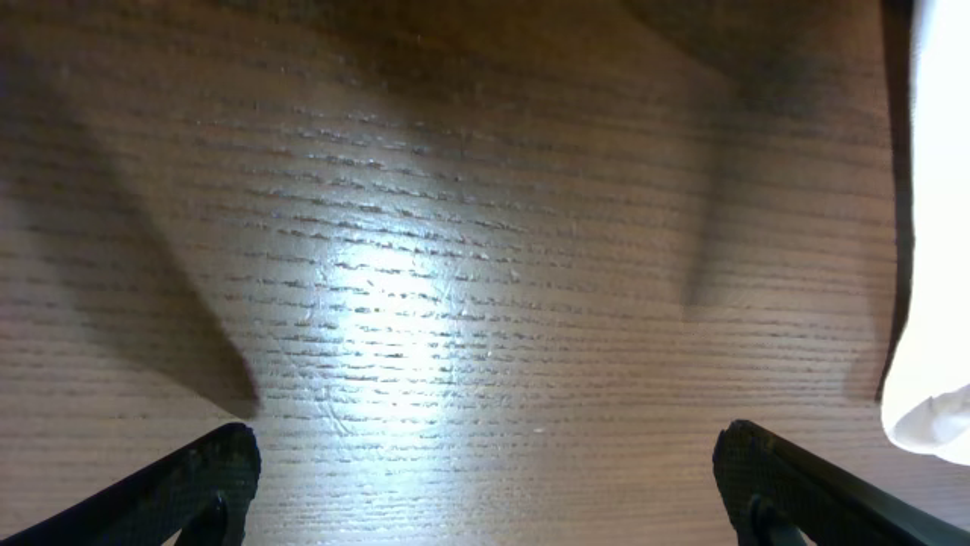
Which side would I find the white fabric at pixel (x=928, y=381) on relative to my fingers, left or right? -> right
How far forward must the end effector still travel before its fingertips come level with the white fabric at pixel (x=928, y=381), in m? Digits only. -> 0.048
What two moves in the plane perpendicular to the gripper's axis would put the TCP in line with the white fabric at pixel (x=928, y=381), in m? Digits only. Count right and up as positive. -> [0.134, -0.022]
